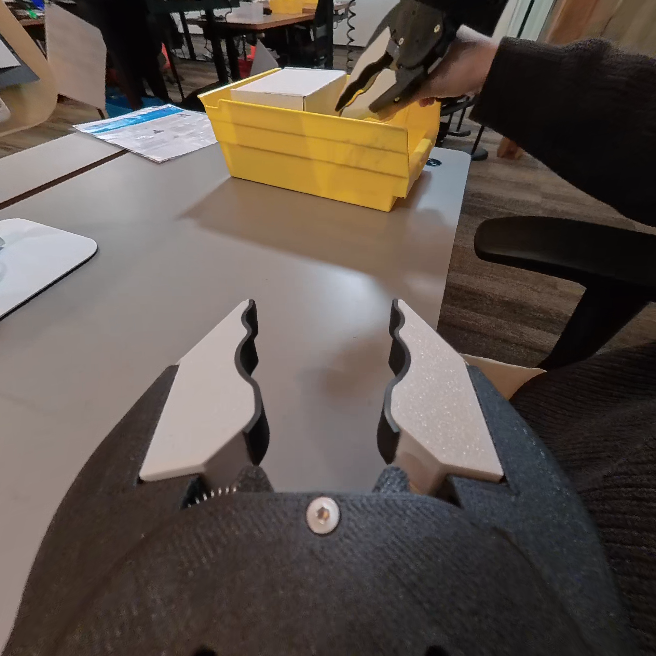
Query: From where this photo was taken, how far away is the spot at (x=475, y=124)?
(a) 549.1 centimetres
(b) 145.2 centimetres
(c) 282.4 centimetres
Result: c
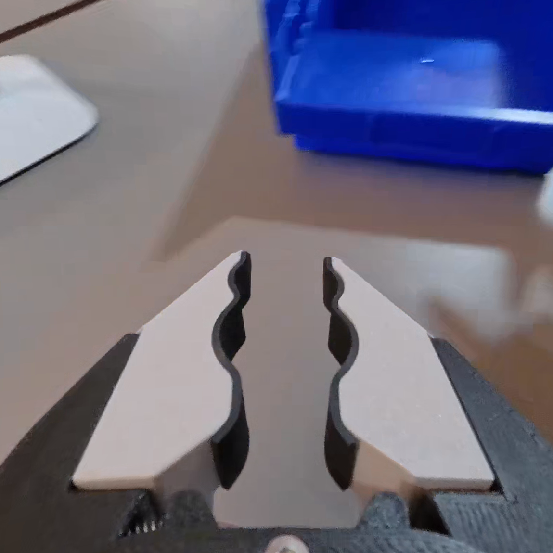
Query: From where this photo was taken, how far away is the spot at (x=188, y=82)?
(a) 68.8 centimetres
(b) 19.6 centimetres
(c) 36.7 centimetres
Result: c
